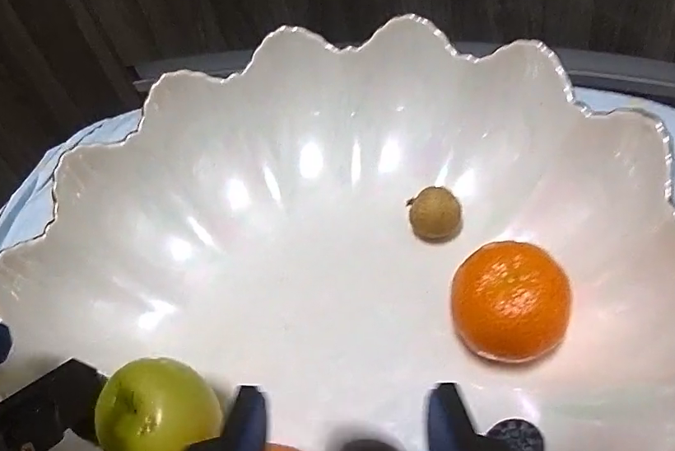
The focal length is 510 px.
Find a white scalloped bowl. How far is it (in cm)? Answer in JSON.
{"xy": [244, 242], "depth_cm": 24.7}
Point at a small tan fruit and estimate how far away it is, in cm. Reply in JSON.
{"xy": [436, 213], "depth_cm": 21.4}
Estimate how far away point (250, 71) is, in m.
0.24
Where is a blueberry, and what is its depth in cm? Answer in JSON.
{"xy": [523, 436], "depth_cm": 16.1}
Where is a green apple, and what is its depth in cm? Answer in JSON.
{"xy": [153, 406], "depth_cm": 16.1}
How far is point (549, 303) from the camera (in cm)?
16.7
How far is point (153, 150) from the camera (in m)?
0.23
